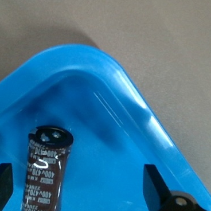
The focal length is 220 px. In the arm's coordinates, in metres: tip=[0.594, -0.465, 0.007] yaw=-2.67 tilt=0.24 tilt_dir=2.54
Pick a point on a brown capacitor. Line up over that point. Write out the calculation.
Brown capacitor: pixel (46, 172)
Where the gripper would land: (77, 168)
Gap right in the image: about -0.020 m
Gap up in the image: about 0.017 m
Image right, in the arm's axes = (cos(yaw), sin(yaw)) = (cos(-2.67), sin(-2.67)) = (-0.891, -0.454)
Image up, in the arm's axes = (-sin(yaw), cos(yaw)) = (0.454, -0.891)
Move = gap right * image right + gap up * image up = -0.020 * (-0.891, -0.454) + 0.017 * (0.454, -0.891) = (0.026, -0.006) m
Target = tip + move = (0.594, -0.465) + (0.026, -0.006) = (0.620, -0.471) m
Length of the move = sqrt(0.026^2 + (-0.006)^2) = 0.027 m
Lined up before moving (within 0.02 m)? 0.027 >= 0.02, so no
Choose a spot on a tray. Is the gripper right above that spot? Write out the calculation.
Tray: pixel (95, 67)
Where the gripper would land: (77, 168)
Gap right in the image: about 0.012 m
Gap up in the image: about 0.085 m
Image right, in the arm's axes = (cos(yaw), sin(yaw)) = (cos(-2.67), sin(-2.67)) = (-0.891, -0.454)
Image up, in the arm's axes = (-sin(yaw), cos(yaw)) = (0.454, -0.891)
Move = gap right * image right + gap up * image up = 0.012 * (-0.891, -0.454) + 0.085 * (0.454, -0.891) = (0.028, -0.081) m
Target = tip + move = (0.594, -0.465) + (0.028, -0.081) = (0.622, -0.546) m
Length of the move = sqrt(0.028^2 + (-0.081)^2) = 0.086 m
Lined up (within 0.02 m)? 0.086 >= 0.02, so no
